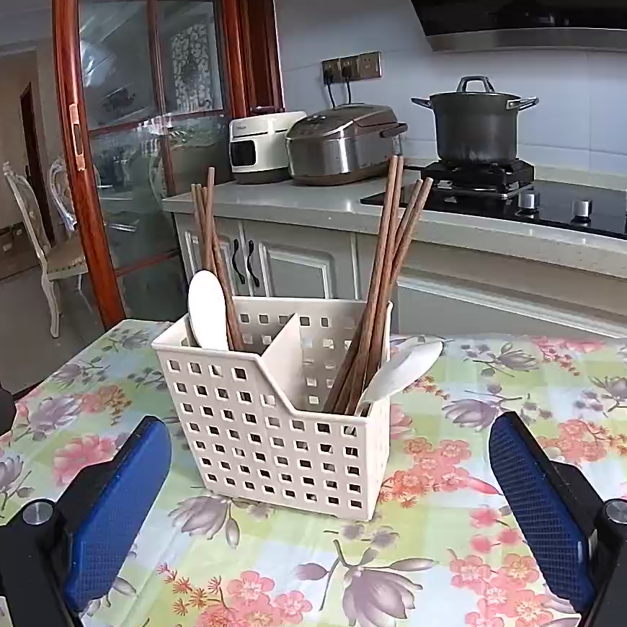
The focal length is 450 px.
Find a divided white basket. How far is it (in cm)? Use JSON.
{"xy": [262, 441], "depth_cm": 29.3}
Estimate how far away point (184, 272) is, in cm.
169.9
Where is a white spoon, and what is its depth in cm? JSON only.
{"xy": [414, 360], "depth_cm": 25.9}
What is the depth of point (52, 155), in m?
3.882
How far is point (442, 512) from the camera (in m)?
0.309
